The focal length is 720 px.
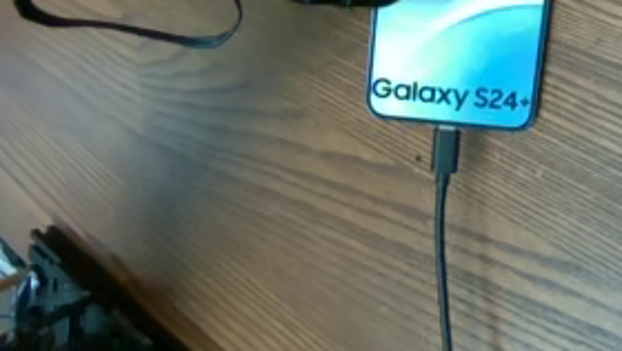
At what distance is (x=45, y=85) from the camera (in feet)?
2.06

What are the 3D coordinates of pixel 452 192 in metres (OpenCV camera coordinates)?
(0.071, 0.008, 0.356)

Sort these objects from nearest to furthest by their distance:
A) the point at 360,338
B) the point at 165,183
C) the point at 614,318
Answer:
1. the point at 614,318
2. the point at 360,338
3. the point at 165,183

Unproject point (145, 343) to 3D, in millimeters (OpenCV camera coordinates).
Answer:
(-113, 116, 540)

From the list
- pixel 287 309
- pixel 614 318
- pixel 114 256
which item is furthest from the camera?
pixel 114 256

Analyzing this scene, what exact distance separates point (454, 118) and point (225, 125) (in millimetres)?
189

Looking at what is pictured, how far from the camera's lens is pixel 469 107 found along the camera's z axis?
1.054 feet

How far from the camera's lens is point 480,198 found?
0.34m

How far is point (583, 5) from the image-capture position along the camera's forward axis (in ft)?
0.95

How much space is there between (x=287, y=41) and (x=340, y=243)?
0.395 ft

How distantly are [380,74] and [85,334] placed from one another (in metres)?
0.34

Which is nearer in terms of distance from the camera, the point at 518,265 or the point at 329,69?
the point at 518,265

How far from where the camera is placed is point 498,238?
13.48 inches

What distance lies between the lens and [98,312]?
565 mm

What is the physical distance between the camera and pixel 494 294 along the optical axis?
1.149 feet

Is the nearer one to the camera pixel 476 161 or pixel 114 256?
pixel 476 161

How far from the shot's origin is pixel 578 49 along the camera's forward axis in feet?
0.97

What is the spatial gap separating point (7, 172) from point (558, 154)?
21.59 inches

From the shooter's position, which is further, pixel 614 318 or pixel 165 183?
pixel 165 183

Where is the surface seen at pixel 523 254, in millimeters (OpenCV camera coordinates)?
(101, 37, 335)

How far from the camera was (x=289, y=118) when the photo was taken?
429mm

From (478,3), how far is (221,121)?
0.21 m

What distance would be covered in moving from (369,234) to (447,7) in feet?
0.46
